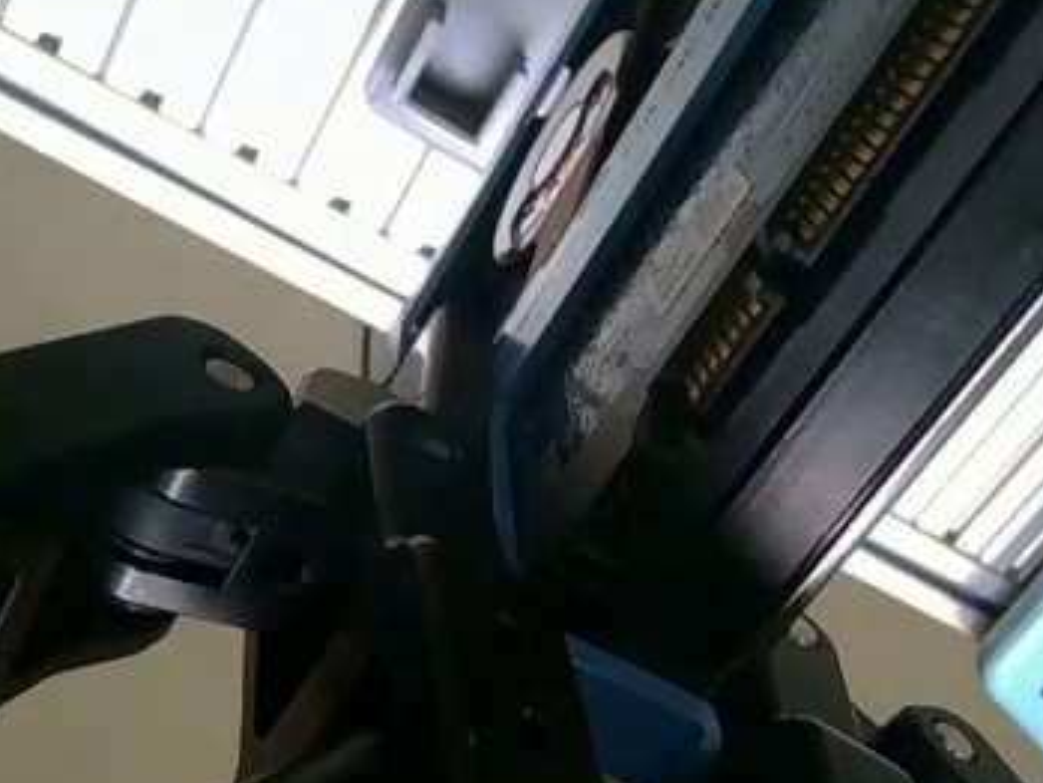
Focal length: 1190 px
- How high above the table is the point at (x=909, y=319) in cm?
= 36.7
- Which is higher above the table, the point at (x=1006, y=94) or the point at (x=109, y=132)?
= point at (x=1006, y=94)
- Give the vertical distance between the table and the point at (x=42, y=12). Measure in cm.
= 0.0
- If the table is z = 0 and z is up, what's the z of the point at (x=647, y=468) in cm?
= 36.5
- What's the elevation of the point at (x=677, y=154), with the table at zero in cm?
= 32.9
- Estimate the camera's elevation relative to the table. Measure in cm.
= 46.0
